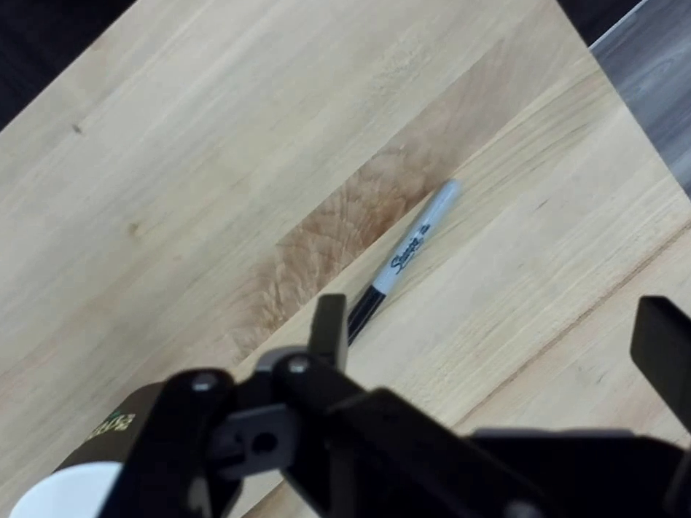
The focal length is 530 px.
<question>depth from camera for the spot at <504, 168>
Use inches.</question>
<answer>Roughly 13.6 in from the viewpoint.</answer>
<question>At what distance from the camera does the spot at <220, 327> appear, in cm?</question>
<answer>Somewhere near 36.0 cm.</answer>
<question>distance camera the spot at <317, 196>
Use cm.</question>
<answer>34.2 cm, roughly.</answer>
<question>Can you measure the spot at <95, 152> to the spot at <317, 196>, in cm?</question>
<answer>13.1 cm</answer>
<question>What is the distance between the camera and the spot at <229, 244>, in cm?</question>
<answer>It's 34.7 cm away.</answer>
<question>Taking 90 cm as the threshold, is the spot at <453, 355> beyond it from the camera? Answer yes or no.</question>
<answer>no</answer>
